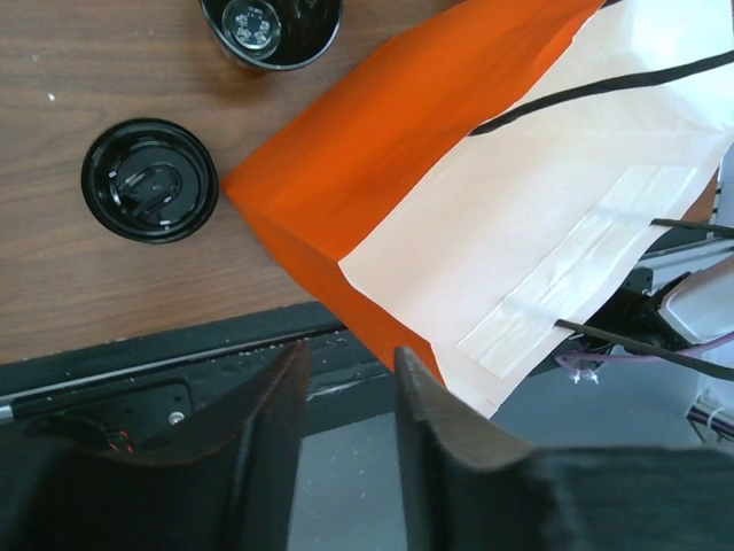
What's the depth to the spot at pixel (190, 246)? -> I'd estimate 15.1 inches.
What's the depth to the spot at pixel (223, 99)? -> I'd estimate 14.4 inches.
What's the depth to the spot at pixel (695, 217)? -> I'd estimate 25.7 inches.
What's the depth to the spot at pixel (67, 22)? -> I'd estimate 12.3 inches.
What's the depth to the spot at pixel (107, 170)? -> I'd estimate 12.4 inches.
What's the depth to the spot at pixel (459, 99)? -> I'd estimate 8.0 inches.
